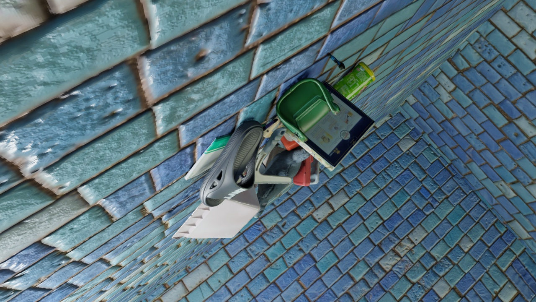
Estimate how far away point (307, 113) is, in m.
0.88
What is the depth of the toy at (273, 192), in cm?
122.8
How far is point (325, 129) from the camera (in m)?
1.00
